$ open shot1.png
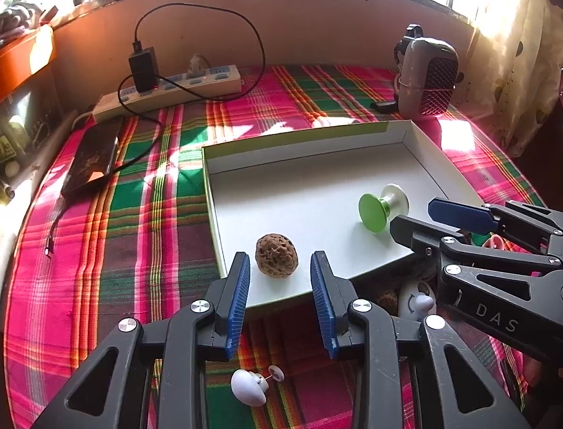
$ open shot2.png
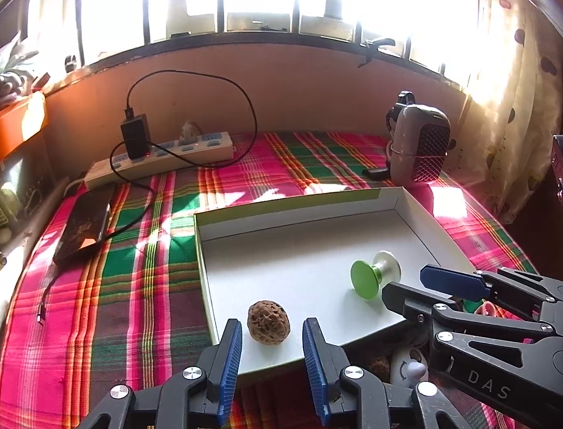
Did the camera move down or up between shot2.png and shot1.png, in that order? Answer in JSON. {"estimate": "down"}
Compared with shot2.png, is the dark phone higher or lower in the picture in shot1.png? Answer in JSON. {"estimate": "higher"}
